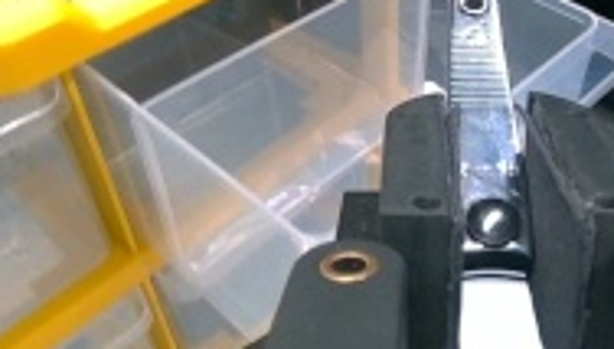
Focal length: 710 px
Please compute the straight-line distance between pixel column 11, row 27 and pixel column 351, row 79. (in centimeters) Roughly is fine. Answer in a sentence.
It's about 11 centimetres.
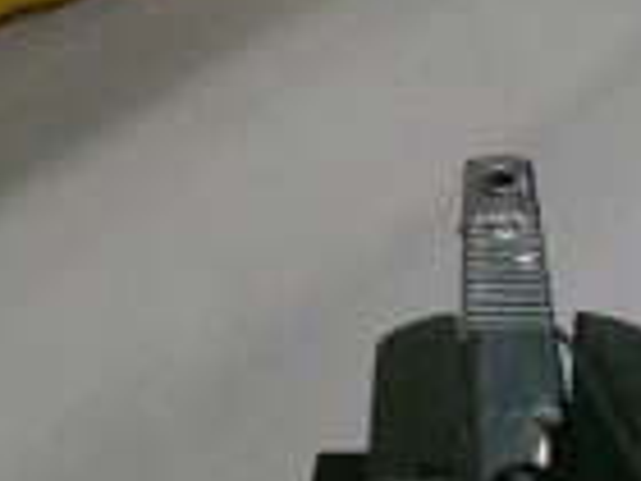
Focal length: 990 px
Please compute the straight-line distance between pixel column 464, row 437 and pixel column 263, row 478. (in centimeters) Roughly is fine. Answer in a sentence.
It's about 14 centimetres.
